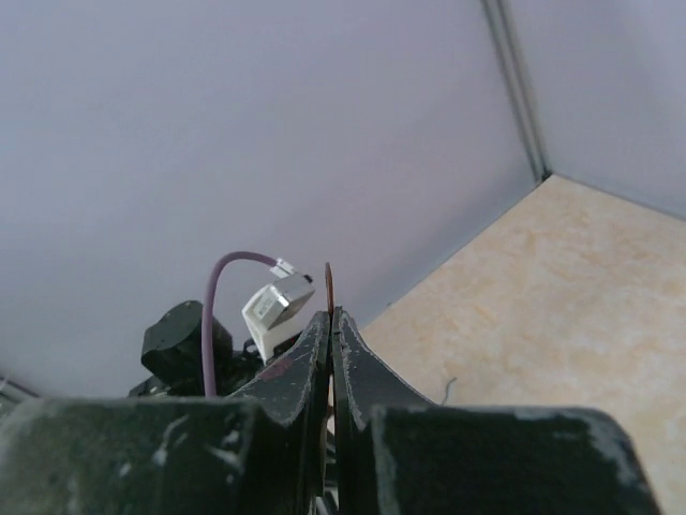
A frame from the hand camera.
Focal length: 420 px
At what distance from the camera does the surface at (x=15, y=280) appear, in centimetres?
The depth of the surface at (x=15, y=280) is 61.7 centimeters.

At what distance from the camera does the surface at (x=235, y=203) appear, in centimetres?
The depth of the surface at (x=235, y=203) is 69.4 centimeters.

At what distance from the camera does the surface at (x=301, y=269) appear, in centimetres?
The depth of the surface at (x=301, y=269) is 80.3 centimeters.

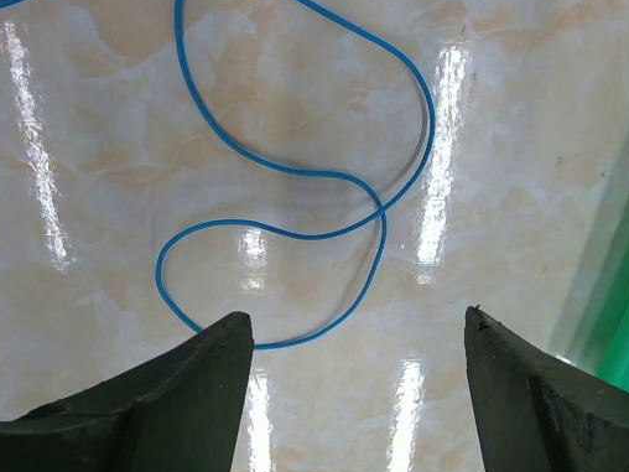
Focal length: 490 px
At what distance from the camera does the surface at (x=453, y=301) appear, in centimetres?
The depth of the surface at (x=453, y=301) is 21.8 centimeters.

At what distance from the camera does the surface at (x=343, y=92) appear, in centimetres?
The depth of the surface at (x=343, y=92) is 17.7 centimeters.

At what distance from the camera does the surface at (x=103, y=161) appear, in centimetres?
The depth of the surface at (x=103, y=161) is 17.6 centimeters.

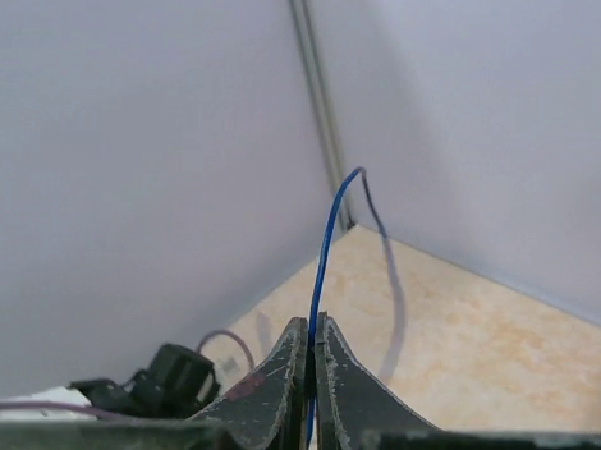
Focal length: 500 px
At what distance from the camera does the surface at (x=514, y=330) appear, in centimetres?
The depth of the surface at (x=514, y=330) is 79.9 centimeters.

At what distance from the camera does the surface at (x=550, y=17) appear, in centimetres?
The depth of the surface at (x=550, y=17) is 60.8 centimeters.

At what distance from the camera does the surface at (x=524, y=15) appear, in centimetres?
The depth of the surface at (x=524, y=15) is 63.2 centimeters.

